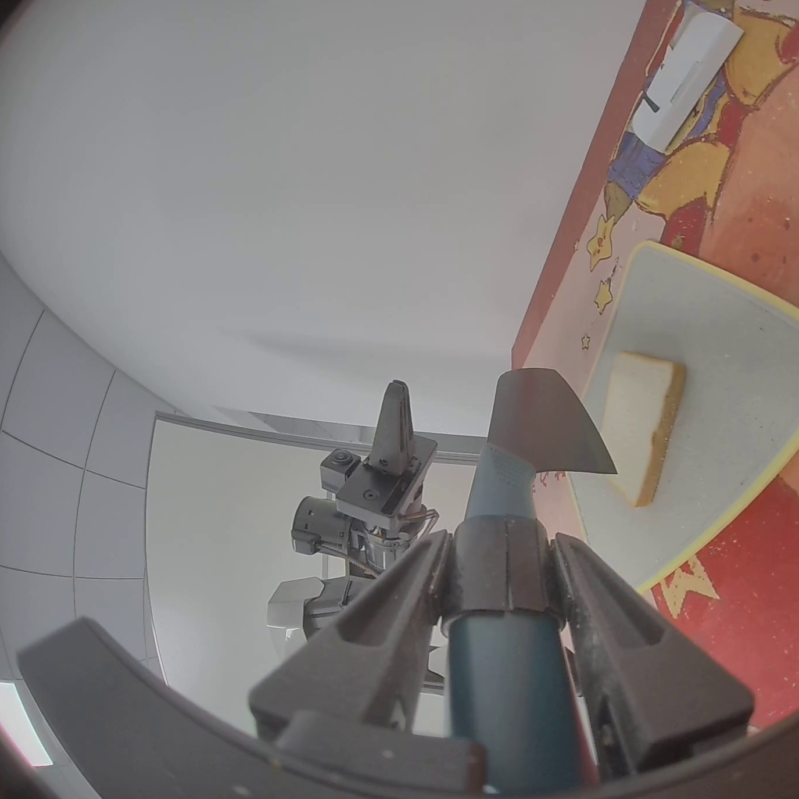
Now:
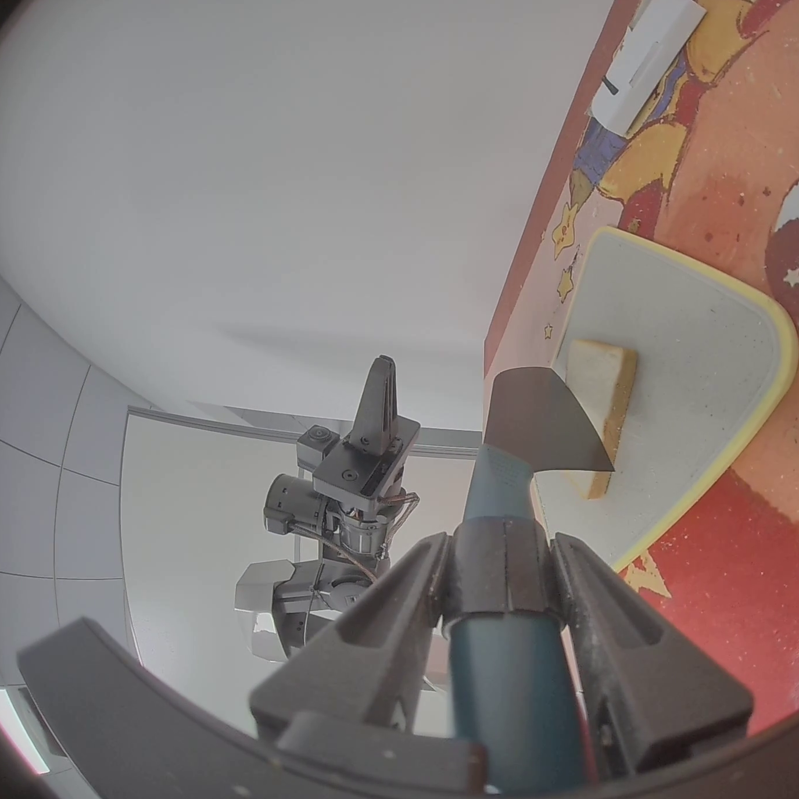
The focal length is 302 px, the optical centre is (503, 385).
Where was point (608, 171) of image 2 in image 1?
[646, 185]
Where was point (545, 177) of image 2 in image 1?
[576, 188]
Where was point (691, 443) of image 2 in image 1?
[741, 452]
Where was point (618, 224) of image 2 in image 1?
[660, 239]
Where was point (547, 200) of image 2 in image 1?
[579, 210]
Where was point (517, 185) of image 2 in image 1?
[548, 196]
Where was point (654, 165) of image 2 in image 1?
[696, 184]
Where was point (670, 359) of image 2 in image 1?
[719, 373]
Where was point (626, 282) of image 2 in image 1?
[672, 297]
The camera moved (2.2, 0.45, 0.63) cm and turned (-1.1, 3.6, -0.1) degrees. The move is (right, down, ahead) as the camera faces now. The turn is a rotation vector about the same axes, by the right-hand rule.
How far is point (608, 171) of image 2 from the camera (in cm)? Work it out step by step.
Match in image 1: (646, 185)
Lens distortion: too large to triangulate
Depth ≈ 21.6 cm
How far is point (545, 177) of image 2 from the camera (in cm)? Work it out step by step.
Match in image 1: (576, 188)
Lens distortion: too large to triangulate
Depth ≈ 38.6 cm
